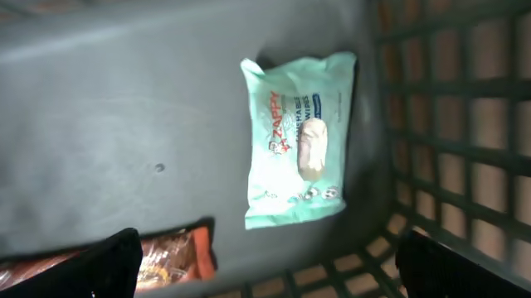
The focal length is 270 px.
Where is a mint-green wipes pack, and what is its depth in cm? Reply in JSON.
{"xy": [296, 136], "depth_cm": 19.2}
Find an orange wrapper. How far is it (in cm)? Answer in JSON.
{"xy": [170, 253], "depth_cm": 20.6}
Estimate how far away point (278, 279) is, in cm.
22.7
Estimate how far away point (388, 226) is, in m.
0.228
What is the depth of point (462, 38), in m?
0.134
